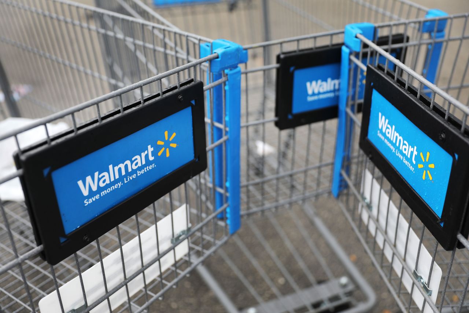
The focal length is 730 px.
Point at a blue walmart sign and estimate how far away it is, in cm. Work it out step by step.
Position in the image: (122, 169)
Edge pixels: (58, 207), (191, 127)
Apparent span = √((191 - 58)² + (207 - 127)²) = 155 px
Physical span ≈ 21.8 cm
Distance from the camera = focal length × physical span / apparent span = 730 × 21.8 / 155 = 102.7 cm
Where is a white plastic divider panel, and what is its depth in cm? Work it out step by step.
Position in the image: (123, 268)
Edge pixels: (43, 311), (189, 225)
Apparent span = √((189 - 43)² + (311 - 225)²) = 169 px
Physical span ≈ 26.7 cm
Distance from the camera = focal length × physical span / apparent span = 730 × 26.7 / 169 = 115.3 cm
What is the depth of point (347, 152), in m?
1.416
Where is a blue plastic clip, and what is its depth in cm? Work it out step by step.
Position in the image: (231, 122)
Edge pixels: (222, 39), (231, 233)
Apparent span = √((231 - 222)² + (233 - 39)²) = 194 px
Physical span ≈ 33.0 cm
Distance from the camera = focal length × physical span / apparent span = 730 × 33.0 / 194 = 124.2 cm
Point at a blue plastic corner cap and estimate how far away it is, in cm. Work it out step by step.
Position in the image: (224, 54)
Edge pixels: (200, 51), (247, 58)
Apparent span = √((247 - 200)² + (58 - 51)²) = 48 px
Physical span ≈ 7.6 cm
Distance from the camera = focal length × physical span / apparent span = 730 × 7.6 / 48 = 115.6 cm
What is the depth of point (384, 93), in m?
1.129
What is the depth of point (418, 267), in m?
1.138
